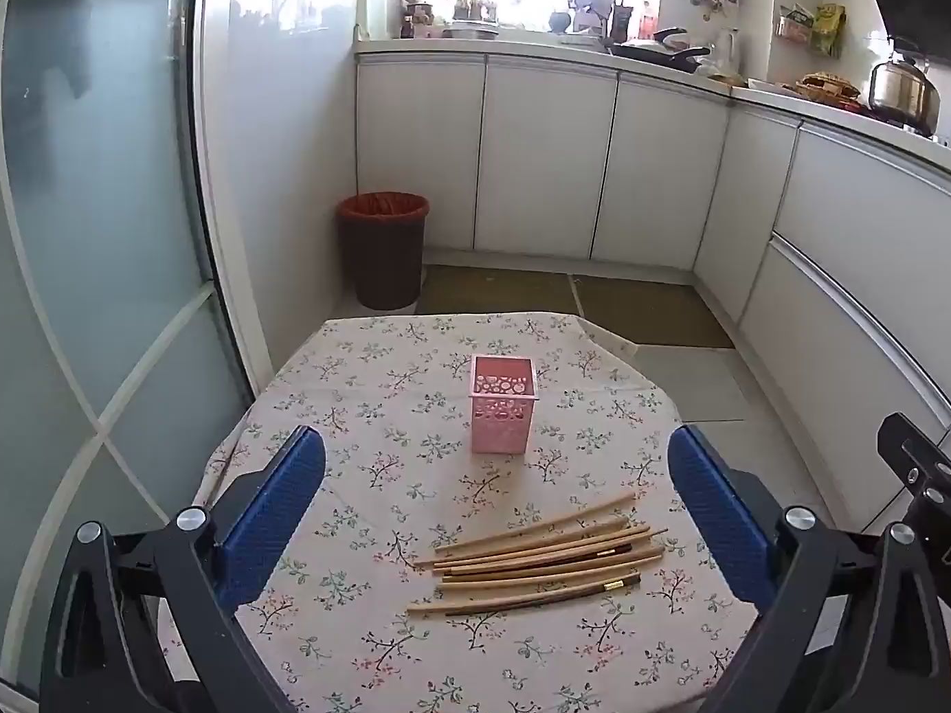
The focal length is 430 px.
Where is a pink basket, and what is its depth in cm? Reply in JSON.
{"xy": [512, 423], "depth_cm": 47.5}
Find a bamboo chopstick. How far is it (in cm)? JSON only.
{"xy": [630, 494], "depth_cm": 45.4}
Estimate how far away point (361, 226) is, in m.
1.082
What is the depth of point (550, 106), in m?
1.166
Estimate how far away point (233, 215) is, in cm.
46.2
